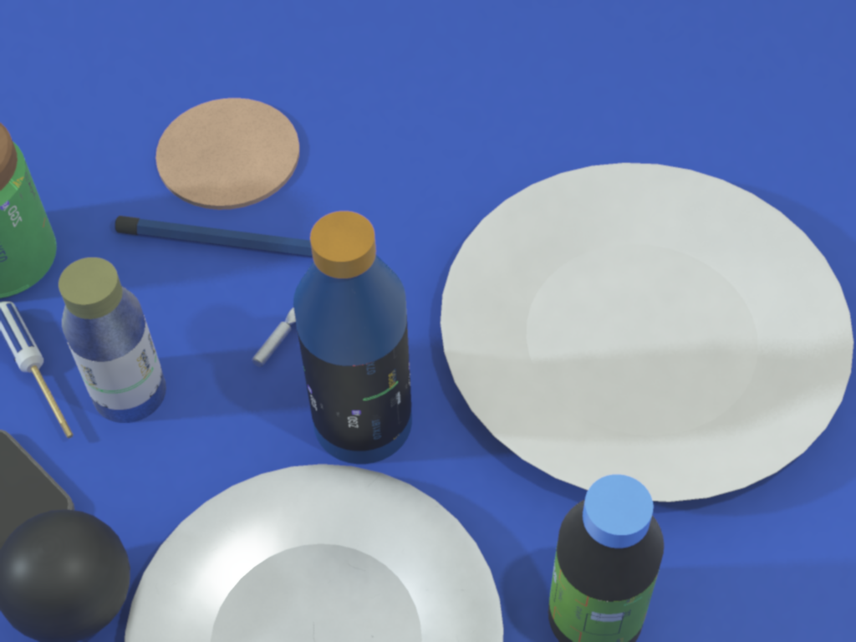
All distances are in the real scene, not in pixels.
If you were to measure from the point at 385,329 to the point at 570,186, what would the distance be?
22.8 cm

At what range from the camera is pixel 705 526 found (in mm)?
737

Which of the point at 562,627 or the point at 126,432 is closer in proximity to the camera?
the point at 562,627

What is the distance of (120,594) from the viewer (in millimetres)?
683

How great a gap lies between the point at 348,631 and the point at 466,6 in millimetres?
469

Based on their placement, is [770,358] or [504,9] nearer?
[770,358]

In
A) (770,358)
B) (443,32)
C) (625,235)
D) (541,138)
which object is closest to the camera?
(770,358)

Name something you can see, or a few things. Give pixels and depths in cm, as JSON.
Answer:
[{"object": "ball", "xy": [63, 576], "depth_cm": 65.9}, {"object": "pencil", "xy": [212, 236], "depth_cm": 84.3}]

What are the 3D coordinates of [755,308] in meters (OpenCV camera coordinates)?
(0.193, -0.008, 0.811)

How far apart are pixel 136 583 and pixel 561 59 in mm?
453

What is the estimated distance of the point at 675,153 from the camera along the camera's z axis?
88.8cm

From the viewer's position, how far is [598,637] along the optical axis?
671 millimetres

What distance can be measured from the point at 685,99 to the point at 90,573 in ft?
1.630

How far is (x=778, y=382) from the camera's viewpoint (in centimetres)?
77.7

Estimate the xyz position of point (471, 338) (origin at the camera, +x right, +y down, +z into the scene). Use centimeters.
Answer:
(2.5, 1.0, 78.9)

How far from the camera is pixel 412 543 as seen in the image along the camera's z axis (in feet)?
2.372

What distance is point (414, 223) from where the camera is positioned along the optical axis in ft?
2.816

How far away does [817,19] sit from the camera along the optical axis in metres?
0.955
